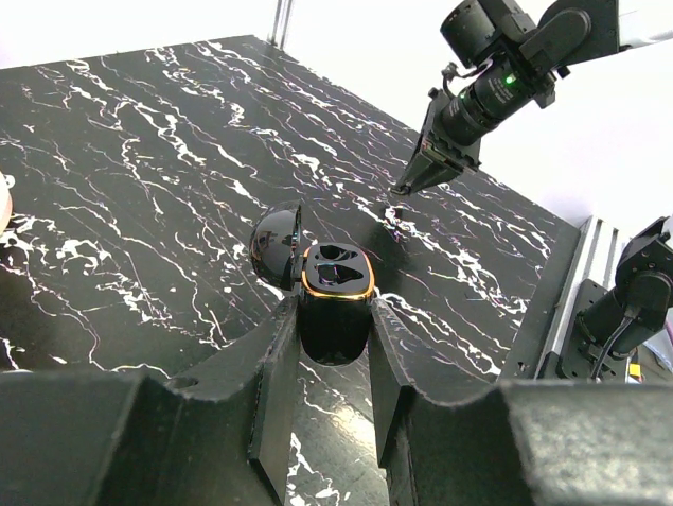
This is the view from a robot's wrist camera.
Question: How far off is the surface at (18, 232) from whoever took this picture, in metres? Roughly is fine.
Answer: 0.37 m

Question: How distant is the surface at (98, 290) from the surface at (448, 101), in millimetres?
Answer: 430 mm

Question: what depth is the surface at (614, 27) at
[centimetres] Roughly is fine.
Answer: 35 cm

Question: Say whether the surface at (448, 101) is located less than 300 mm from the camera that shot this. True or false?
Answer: False

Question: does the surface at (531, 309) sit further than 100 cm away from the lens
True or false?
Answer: False

